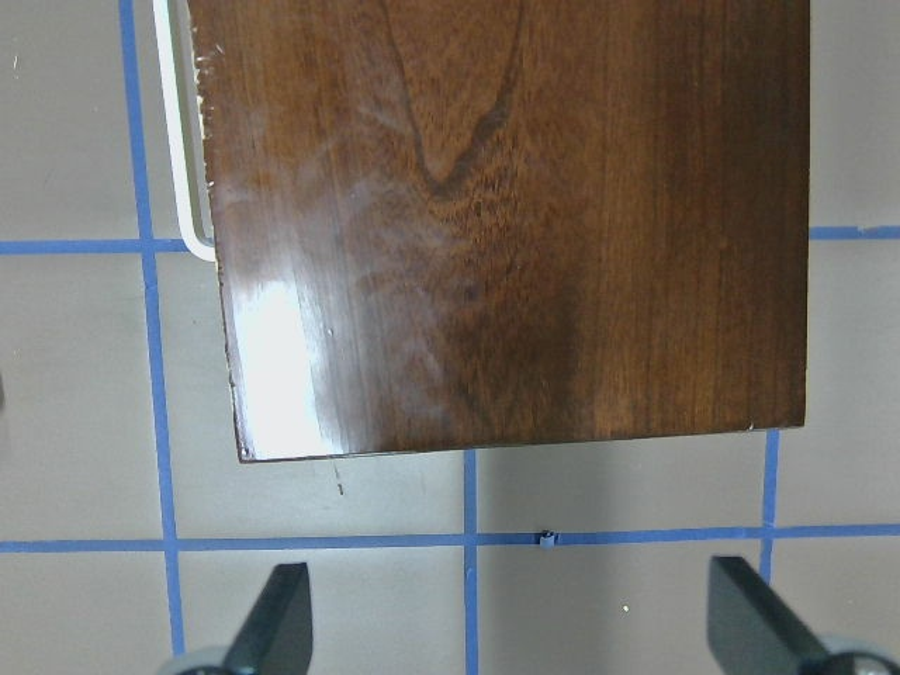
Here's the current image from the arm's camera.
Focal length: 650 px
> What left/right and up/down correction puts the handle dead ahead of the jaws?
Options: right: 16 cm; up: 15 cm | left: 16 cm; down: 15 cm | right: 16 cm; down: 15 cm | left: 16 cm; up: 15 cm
left: 16 cm; up: 15 cm
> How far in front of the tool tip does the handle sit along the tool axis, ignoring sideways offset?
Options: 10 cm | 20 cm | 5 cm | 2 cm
20 cm
